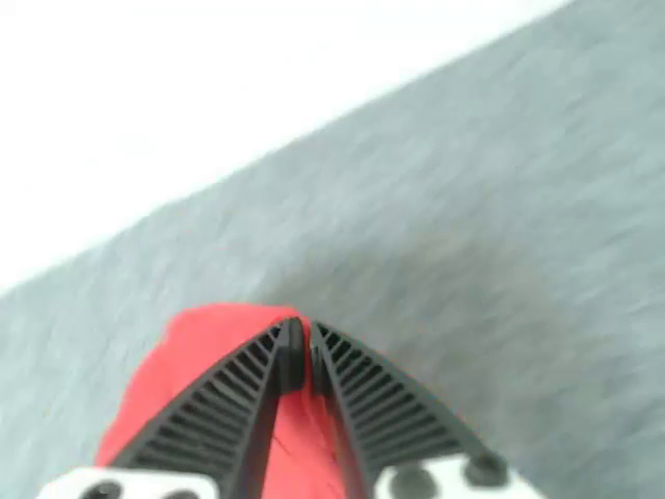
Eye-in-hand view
closest to lens, the spot at pixel x=554, y=330 or the spot at pixel x=599, y=128 = the spot at pixel x=554, y=330
the spot at pixel x=423, y=454 z distance from camera = 0.08 metres
range the spot at pixel x=554, y=330 to the spot at pixel x=69, y=484 = 0.30 metres
farther of the spot at pixel x=69, y=484 and the spot at pixel x=546, y=441 = the spot at pixel x=546, y=441
viewer distance to the spot at pixel x=203, y=166 = 0.44 metres
